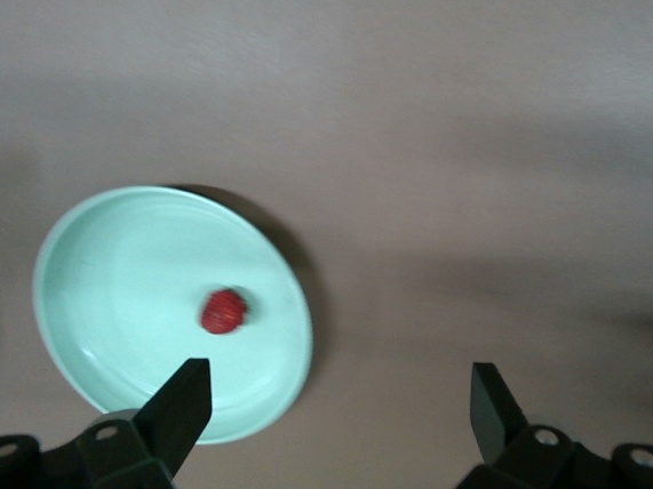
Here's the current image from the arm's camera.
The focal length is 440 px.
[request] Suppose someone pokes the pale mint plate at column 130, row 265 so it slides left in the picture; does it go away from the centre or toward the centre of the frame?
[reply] away from the centre
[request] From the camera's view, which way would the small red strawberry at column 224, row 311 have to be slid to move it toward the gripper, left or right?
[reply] right
